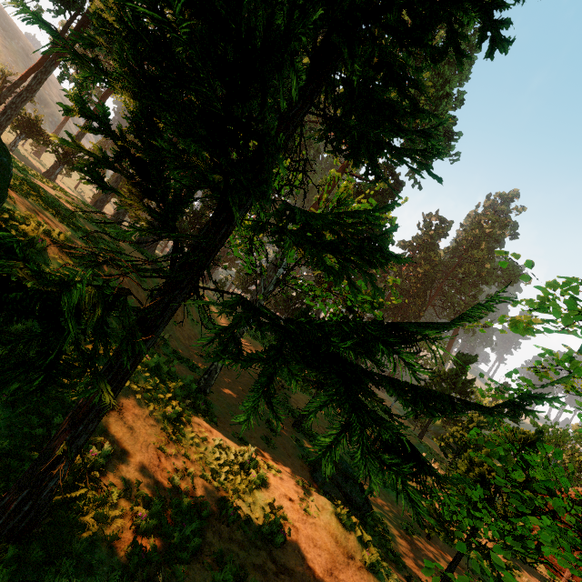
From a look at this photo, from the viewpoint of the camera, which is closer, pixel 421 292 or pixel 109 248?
pixel 109 248

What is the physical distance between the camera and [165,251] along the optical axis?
7119cm

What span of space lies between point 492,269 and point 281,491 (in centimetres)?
6272

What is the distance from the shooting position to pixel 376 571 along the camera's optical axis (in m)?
7.39

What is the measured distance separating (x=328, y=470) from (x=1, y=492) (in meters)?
5.81

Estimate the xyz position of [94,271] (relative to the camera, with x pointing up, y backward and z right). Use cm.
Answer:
(69, -1020, -690)

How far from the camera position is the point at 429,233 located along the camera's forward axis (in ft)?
183

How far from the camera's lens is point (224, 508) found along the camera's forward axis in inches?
270

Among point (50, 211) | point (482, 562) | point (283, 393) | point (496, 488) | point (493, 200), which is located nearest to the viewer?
point (482, 562)

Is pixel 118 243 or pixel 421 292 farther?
pixel 421 292

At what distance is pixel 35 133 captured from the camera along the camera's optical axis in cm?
3447

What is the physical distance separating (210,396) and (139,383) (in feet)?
16.5

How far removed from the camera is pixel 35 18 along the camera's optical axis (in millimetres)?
4031

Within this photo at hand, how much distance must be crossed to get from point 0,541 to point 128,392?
3.91 m

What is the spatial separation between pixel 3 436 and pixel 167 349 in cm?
983

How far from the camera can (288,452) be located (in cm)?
1253

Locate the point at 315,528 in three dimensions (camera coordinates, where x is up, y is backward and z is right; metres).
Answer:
(-6.28, -7.69, 0.64)

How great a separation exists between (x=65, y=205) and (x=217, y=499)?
15.5 metres

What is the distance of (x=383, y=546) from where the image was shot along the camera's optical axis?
33.1ft

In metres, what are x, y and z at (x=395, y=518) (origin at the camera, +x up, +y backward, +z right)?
(-9.96, -12.73, 4.55)

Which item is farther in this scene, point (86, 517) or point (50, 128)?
point (50, 128)

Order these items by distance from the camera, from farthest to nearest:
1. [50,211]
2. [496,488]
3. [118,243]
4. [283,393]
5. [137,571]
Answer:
1. [283,393]
2. [118,243]
3. [50,211]
4. [496,488]
5. [137,571]

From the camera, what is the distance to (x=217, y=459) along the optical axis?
827cm
